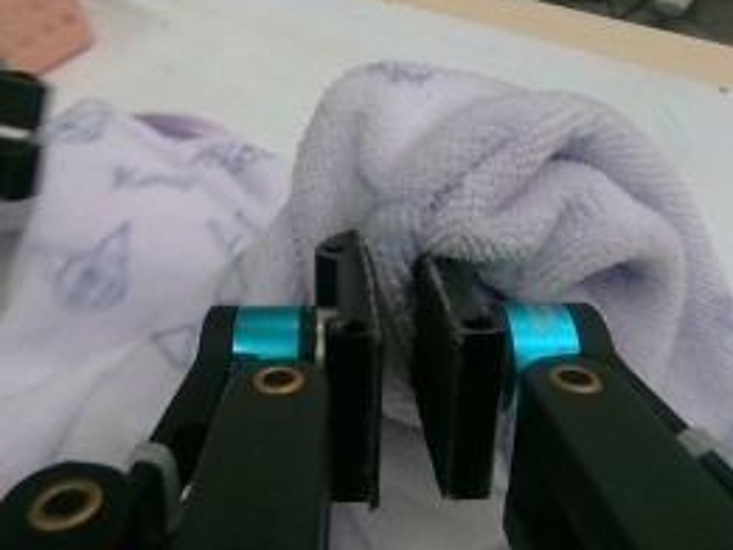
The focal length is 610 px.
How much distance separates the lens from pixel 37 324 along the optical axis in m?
0.201

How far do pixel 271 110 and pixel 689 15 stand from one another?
156.1 cm

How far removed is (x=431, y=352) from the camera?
91 mm

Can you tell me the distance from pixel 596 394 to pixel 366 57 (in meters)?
0.314

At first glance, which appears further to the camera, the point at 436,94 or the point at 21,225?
the point at 21,225

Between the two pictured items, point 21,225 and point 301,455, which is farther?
point 21,225

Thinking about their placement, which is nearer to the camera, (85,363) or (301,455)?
(301,455)

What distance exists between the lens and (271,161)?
26.5cm

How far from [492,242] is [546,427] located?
0.035 meters

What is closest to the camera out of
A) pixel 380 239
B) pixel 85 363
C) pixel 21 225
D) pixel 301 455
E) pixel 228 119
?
pixel 301 455

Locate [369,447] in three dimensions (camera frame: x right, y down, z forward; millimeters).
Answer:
(0, 23, 82)

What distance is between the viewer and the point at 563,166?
0.099 m

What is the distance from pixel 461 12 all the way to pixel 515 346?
0.371m

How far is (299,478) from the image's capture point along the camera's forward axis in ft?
0.181

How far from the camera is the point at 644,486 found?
5.6 centimetres

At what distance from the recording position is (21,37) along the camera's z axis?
1.136 ft

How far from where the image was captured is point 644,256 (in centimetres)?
9.8

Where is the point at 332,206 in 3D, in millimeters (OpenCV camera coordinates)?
(-7, -13, 117)

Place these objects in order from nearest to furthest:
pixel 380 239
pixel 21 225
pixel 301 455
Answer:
1. pixel 301 455
2. pixel 380 239
3. pixel 21 225

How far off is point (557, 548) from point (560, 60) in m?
0.313

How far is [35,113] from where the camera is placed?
24.4 cm

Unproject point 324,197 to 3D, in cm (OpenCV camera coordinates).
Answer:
(-0.8, -1.5, 11.8)

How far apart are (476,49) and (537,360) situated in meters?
0.308
